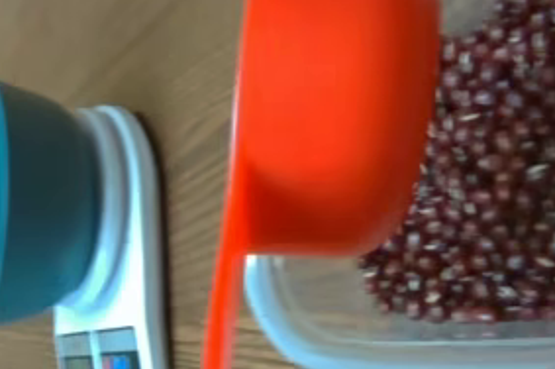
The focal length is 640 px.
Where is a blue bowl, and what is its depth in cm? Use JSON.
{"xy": [24, 193], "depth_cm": 35.6}
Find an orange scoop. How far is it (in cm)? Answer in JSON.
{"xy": [342, 16], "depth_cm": 8.9}
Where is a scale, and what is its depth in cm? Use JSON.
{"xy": [106, 318], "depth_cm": 42.7}
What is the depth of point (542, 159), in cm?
17.5
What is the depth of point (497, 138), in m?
0.18
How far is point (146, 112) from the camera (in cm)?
45.2
